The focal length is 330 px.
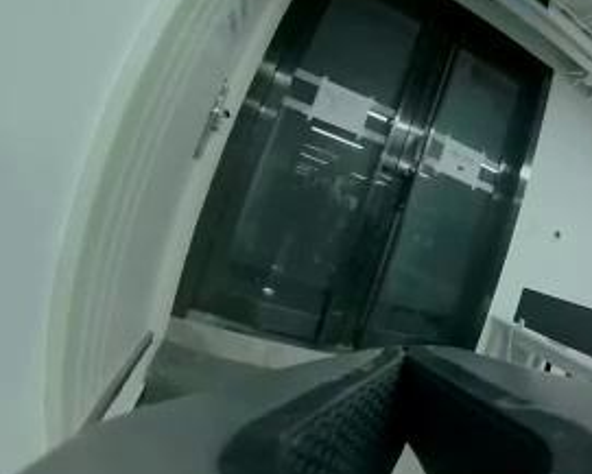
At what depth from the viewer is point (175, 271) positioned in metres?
1.632

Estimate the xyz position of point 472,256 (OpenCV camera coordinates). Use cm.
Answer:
(117.0, 16.1, 200.1)

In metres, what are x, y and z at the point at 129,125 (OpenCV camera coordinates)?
(-0.354, -0.217, 0.667)

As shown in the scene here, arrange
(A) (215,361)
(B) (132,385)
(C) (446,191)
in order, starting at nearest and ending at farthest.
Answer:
(B) (132,385)
(A) (215,361)
(C) (446,191)

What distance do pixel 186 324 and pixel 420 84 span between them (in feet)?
6.381

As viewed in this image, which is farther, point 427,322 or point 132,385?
point 427,322

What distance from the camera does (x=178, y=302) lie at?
1.794 meters

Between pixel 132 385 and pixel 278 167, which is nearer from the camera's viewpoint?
pixel 132 385

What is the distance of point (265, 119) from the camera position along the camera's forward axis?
176.1 centimetres

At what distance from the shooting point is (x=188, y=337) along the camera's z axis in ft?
5.780

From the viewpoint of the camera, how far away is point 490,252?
199.7 cm

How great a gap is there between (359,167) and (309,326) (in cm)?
98.0

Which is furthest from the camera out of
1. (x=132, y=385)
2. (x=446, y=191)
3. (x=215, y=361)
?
(x=446, y=191)

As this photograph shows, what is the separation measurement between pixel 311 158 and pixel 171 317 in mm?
1150

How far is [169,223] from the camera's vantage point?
129.5cm

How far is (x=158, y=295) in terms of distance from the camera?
4.692 ft

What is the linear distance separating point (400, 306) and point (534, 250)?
1055 mm

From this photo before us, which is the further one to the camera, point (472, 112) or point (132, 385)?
point (472, 112)

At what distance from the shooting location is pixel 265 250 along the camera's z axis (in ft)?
6.157

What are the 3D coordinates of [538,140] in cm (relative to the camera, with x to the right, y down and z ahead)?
(165.3, -65.1, 179.1)

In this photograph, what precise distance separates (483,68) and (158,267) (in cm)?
223.0

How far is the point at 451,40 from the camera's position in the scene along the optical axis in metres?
1.748

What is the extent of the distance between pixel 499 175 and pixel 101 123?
222.6 cm
